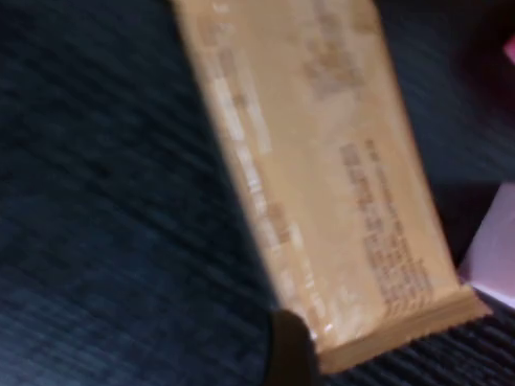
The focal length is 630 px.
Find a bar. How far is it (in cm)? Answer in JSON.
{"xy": [316, 131], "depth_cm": 19.7}
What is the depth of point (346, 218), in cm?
20.0
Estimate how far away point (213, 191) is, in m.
0.195
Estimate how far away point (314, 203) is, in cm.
19.8
